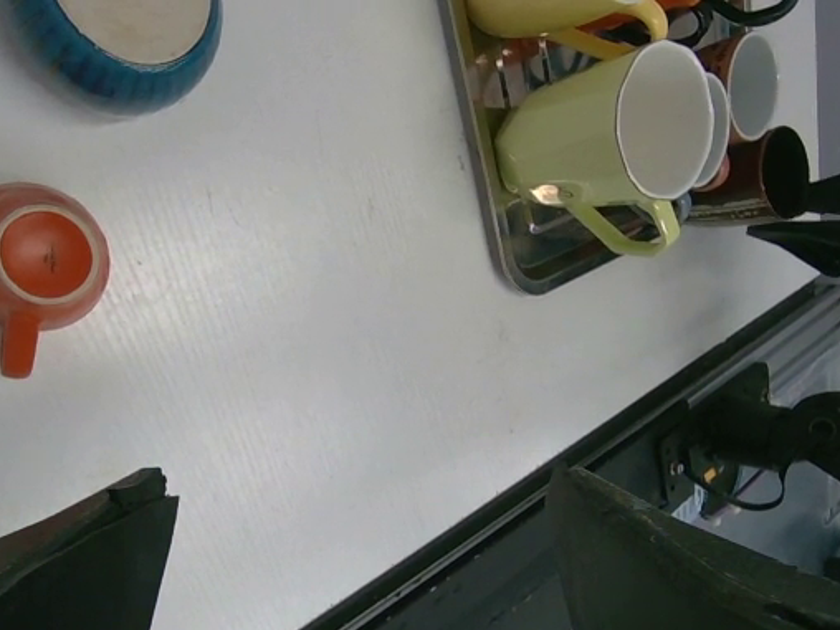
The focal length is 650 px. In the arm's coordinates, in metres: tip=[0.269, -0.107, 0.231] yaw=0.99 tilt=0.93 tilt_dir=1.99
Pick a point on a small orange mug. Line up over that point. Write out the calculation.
Small orange mug: at (27, 255)
Where the gripper would land: (115, 391)
Offset right in the picture ≈ -0.043 m
Offset up in the picture ≈ 0.060 m
Picture right, in the arm's axes = (cos(yaw), sin(yaw)) = (cos(0.99), sin(0.99)) = (0.549, 0.836)
Picture up, in the arm's axes = (-sin(yaw), cos(yaw)) = (-0.836, 0.549)
Move = offset right × picture right + offset up × picture up = -0.043 × (0.549, 0.836) + 0.060 × (-0.836, 0.549) = (-0.074, -0.003) m
Target = tip + move = (0.269, -0.107) + (-0.074, -0.003) = (0.195, -0.110) m
Distance to move = √((-0.074)² + (-0.003)²) = 0.074 m
Lined up before moving (within 0.02 m)? 0.074 ≥ 0.02, so no
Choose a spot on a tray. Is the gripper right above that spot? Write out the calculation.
Tray: at (541, 248)
Where the gripper would land: (115, 391)
Offset right in the picture ≈ 0.298 m
Offset up in the picture ≈ 0.085 m
Picture right, in the arm's axes = (cos(yaw), sin(yaw)) = (cos(0.99), sin(0.99)) = (0.549, 0.836)
Picture up, in the arm's axes = (-sin(yaw), cos(yaw)) = (-0.836, 0.549)
Move = offset right × picture right + offset up × picture up = 0.298 × (0.549, 0.836) + 0.085 × (-0.836, 0.549) = (0.093, 0.296) m
Target = tip + move = (0.269, -0.107) + (0.093, 0.296) = (0.362, 0.189) m
Distance to move = √(0.093² + 0.296²) = 0.310 m
Lined up (within 0.02 m)? 0.310 ≥ 0.02, so no
